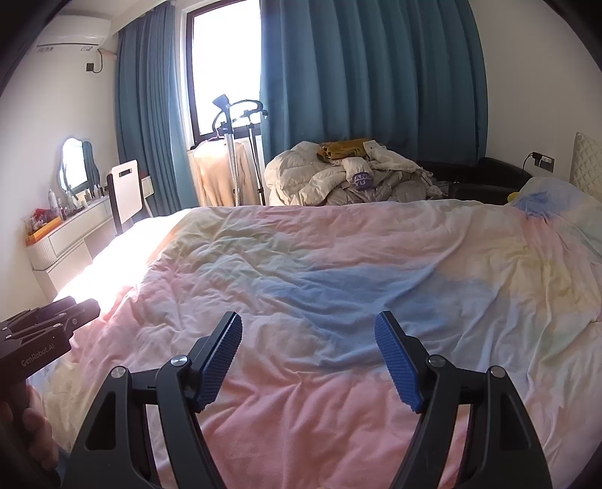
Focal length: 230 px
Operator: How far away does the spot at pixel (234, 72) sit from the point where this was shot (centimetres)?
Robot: 131.1 cm.
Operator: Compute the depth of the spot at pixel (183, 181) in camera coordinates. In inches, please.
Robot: 62.1 in.
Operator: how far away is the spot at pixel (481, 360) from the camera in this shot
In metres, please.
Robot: 0.232 m.
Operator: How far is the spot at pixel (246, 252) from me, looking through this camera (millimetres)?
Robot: 507 mm.
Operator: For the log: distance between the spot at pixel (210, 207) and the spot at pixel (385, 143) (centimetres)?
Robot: 130.4 cm.
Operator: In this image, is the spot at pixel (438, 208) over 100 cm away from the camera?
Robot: No.
